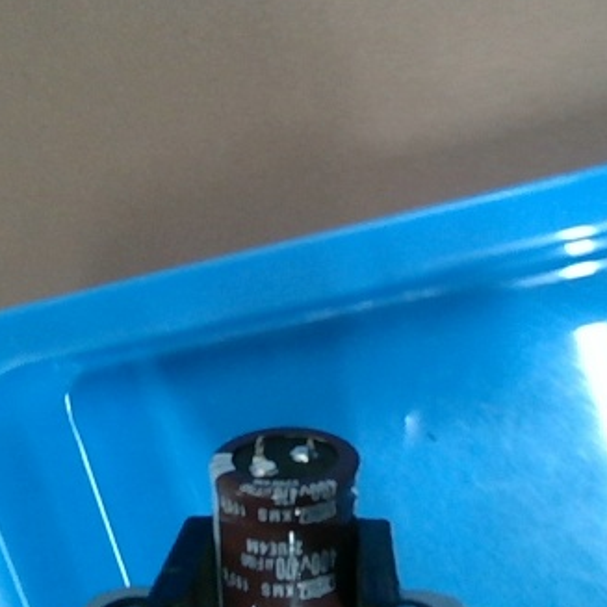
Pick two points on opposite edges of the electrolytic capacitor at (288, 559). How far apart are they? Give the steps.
True span ≈ 2.7 cm
Edges: (218, 559), (355, 559)
Apparent span = 355 - 218 = 137 px
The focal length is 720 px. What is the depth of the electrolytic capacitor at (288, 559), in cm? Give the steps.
Distance = focal length · true span / apparent span = 720 · 2.7 / 137 = 14.2 cm
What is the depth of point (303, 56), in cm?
17.4
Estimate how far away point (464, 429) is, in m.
0.187
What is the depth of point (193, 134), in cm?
18.2
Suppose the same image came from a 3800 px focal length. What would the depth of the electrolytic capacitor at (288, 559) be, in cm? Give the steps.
Distance = focal length · true span / apparent span = 3800 · 2.7 / 137 = 74.9 cm
